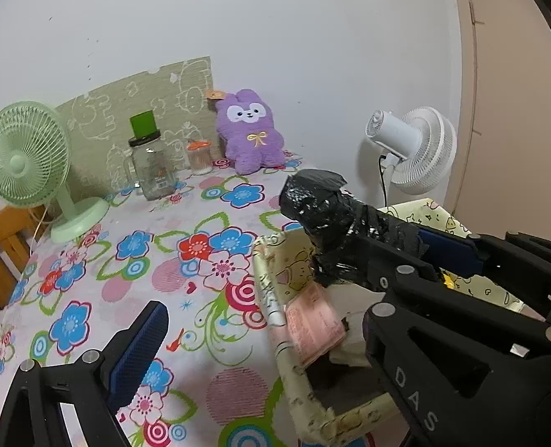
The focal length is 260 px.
| distance from camera to point (73, 73) (cm) | 39.3 |
| which nearer point (116, 270) or the purple plush bunny | point (116, 270) |
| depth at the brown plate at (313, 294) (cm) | Can't see any brown plate. |
